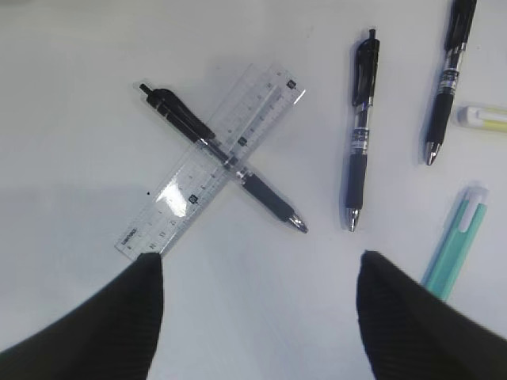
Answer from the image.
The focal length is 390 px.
Were the ruler near (x=261, y=96) swapped with the black pen near (x=367, y=55), would the ruler near (x=261, y=96) move toward the right side of the frame?
Options: no | yes
Answer: yes
Suppose this photo were printed on window glass so it reads correctly from indoors. Seen from indoors, is the ruler near (x=261, y=96) to the left or right of the black pen near (x=367, y=55)?
Options: right | left
Answer: left
In a left-to-right scan of the image, is the mint-green pen near (x=439, y=281) met before or after the midpoint?
Options: before | after
Answer: after
